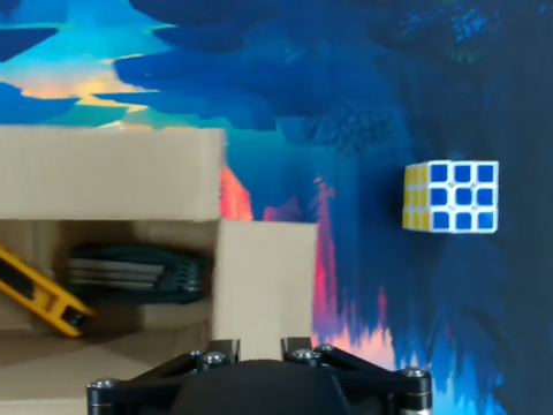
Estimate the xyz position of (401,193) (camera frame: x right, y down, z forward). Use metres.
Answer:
(0.111, -0.013, 0.468)

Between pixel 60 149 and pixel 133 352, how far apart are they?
0.177 meters

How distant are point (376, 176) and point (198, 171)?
221mm

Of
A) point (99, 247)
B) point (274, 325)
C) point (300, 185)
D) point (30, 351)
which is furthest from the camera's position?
point (300, 185)

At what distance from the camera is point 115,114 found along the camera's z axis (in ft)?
1.430

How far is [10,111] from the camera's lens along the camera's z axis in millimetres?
425

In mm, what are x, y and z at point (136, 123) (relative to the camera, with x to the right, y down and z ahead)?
(-118, -71, 438)

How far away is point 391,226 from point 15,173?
1.017ft

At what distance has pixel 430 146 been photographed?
0.469 m

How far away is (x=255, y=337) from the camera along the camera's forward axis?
12.02 inches

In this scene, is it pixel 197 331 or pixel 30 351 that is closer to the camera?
pixel 30 351

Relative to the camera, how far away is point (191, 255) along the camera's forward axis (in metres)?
0.435

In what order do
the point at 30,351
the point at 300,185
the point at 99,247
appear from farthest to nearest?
1. the point at 300,185
2. the point at 99,247
3. the point at 30,351

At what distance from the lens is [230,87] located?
0.447 meters

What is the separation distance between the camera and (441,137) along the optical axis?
470 mm

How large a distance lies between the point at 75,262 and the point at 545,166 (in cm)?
41.9

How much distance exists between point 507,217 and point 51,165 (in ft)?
1.276

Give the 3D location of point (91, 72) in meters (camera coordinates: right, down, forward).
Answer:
(-0.154, -0.113, 0.433)

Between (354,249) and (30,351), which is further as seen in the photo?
(354,249)

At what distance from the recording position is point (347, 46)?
18.05 inches

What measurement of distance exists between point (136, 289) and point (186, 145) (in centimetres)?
18.3

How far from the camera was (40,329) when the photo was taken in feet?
1.396

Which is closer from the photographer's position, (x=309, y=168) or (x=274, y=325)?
(x=274, y=325)
